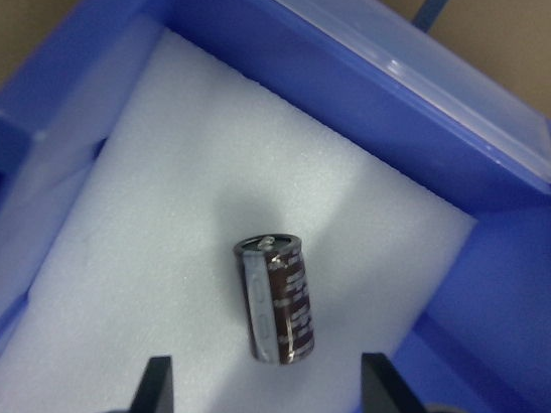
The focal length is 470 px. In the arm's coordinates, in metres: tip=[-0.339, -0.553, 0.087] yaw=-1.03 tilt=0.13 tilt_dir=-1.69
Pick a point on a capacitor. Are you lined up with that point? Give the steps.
Capacitor: at (270, 259)
Going straight down, the gripper lands at: (243, 304)
Offset right in the image ~ 0.011 m
Offset up in the image ~ 0.025 m
Image right, in the arm's axes = (cos(yaw), sin(yaw)) = (cos(-1.03), sin(-1.03)) = (0.515, -0.857)
Image up, in the arm's axes = (-sin(yaw), cos(yaw)) = (0.857, 0.515)
Move = offset right * image right + offset up * image up = 0.011 * (0.515, -0.857) + 0.025 * (0.857, 0.515) = (0.027, 0.003) m
Goal = tip + move = (-0.339, -0.553) + (0.027, 0.003) = (-0.312, -0.550) m
Length of the move = sqrt(0.027**2 + 0.003**2) = 0.027 m
Lined up (within 0.02 m)? 0.027 >= 0.02, so no
